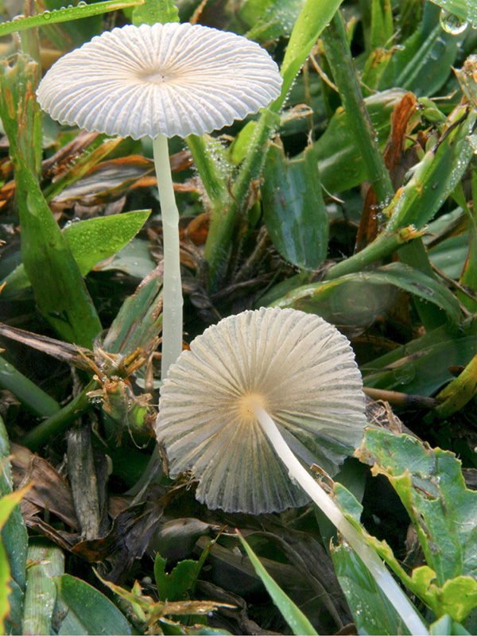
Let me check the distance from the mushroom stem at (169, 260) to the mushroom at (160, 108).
19 mm.
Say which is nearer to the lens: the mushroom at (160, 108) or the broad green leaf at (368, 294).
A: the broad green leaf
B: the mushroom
B
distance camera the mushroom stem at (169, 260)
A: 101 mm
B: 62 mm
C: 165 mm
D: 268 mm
A
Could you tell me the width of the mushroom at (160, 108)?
23 mm.
